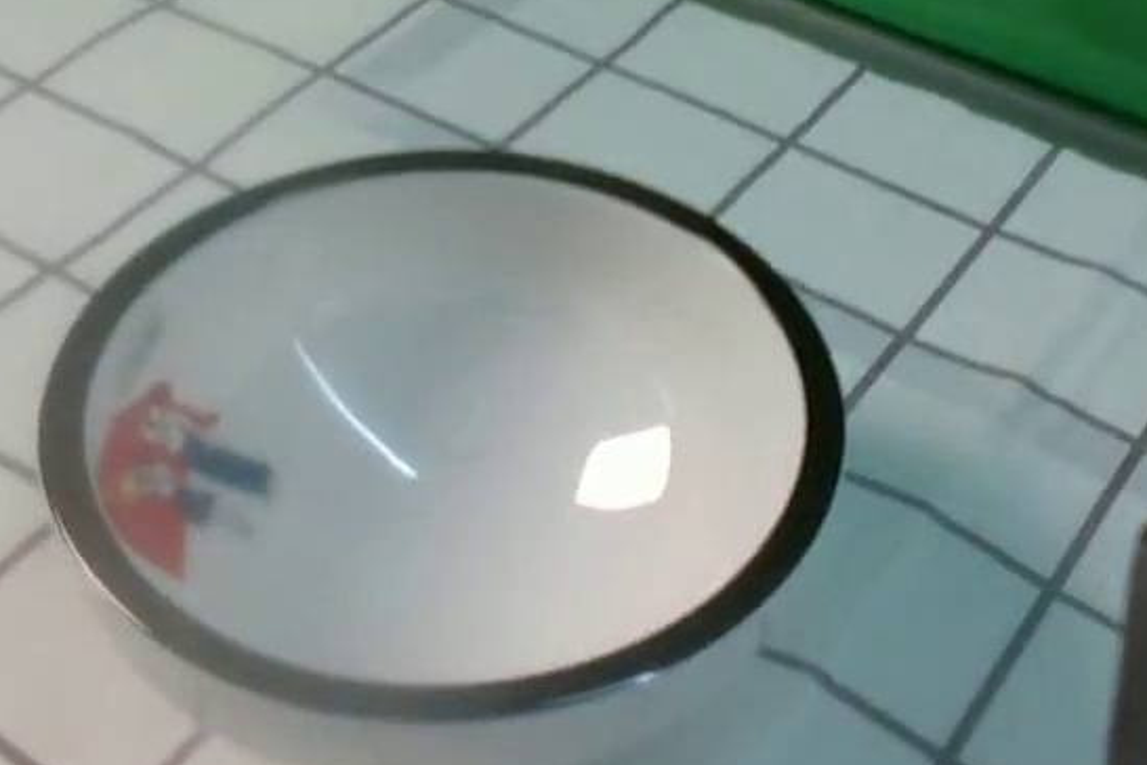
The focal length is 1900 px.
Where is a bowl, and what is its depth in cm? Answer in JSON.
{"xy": [444, 396], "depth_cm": 31.2}
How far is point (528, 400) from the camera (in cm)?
31.1
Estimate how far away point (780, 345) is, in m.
0.285
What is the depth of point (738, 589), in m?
0.251
